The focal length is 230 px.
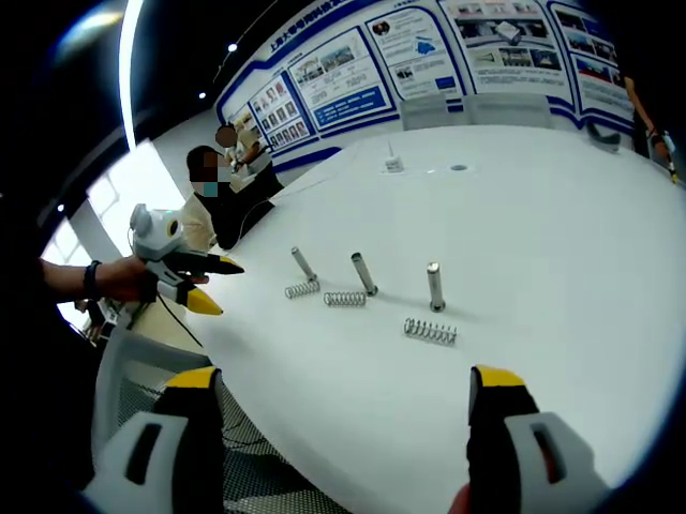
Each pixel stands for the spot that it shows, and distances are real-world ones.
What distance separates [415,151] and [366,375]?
0.691m

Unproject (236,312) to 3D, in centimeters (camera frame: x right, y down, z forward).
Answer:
(-19.0, 8.1, 34.9)

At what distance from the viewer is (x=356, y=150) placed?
957 mm

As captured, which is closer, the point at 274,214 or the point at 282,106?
the point at 274,214

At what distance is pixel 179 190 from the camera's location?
3.214 m

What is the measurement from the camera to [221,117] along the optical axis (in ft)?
11.087

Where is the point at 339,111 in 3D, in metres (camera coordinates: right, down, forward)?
(-0.092, -1.823, 2.232)

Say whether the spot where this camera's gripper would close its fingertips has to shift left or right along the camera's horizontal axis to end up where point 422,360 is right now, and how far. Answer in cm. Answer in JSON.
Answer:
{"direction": "right", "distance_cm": 6.5}

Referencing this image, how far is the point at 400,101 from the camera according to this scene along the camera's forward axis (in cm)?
177.3

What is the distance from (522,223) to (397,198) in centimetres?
24.9

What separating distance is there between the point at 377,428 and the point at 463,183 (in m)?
0.436

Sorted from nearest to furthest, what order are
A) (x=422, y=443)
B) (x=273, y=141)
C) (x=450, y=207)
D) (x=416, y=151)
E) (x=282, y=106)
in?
(x=422, y=443) < (x=450, y=207) < (x=416, y=151) < (x=282, y=106) < (x=273, y=141)

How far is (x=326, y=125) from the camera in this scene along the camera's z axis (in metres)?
2.480

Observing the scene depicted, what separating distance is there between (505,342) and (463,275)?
0.095 meters

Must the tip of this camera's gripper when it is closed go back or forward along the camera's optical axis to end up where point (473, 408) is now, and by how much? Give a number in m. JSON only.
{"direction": "back", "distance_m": 0.049}

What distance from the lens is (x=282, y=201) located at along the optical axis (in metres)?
0.732

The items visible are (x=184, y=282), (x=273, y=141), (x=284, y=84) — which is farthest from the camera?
(x=273, y=141)

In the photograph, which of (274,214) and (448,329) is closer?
(448,329)

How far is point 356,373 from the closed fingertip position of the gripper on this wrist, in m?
0.085

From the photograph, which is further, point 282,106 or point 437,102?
point 282,106

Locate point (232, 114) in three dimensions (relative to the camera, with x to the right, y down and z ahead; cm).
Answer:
(-218.9, -288.4, 316.8)

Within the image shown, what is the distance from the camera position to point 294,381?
213 millimetres

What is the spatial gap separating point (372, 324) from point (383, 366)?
5.2 centimetres

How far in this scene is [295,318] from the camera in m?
0.287

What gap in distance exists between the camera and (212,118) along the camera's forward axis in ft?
11.127

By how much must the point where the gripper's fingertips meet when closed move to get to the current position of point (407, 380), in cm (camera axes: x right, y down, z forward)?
(4.9, 4.0, 4.9)

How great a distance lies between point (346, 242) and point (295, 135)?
10.509 feet
